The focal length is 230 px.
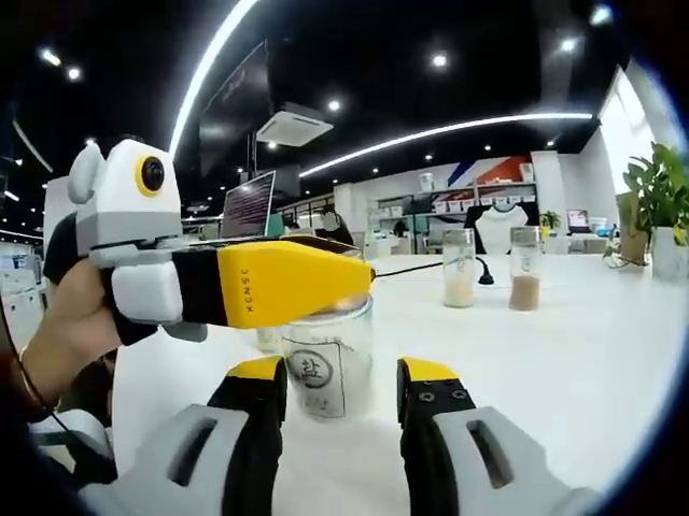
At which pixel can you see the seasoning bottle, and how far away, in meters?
[324,366], 0.088 meters

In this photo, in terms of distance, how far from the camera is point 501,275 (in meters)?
0.475

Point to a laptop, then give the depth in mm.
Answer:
[250,203], 759 mm

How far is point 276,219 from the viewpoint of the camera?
6.193ft

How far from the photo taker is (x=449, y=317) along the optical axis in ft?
0.947

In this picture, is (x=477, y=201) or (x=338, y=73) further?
(x=477, y=201)

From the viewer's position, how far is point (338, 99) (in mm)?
2771

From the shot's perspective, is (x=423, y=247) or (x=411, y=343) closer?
(x=411, y=343)

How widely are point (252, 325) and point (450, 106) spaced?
4.183 m

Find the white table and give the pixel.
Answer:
(560,354)

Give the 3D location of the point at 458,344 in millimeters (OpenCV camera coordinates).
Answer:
(127, 94, 211)

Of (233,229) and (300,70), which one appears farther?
(300,70)

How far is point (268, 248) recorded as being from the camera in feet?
0.204

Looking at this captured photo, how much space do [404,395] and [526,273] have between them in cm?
29.2

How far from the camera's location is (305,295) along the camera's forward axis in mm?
67

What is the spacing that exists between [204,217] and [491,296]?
657.8 centimetres

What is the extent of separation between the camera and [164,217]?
0.368ft

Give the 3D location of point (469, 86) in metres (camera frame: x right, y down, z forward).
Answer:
(1.852, -2.484, 2.169)

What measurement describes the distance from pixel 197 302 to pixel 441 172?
5.885 meters

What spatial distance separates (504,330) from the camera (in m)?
0.213
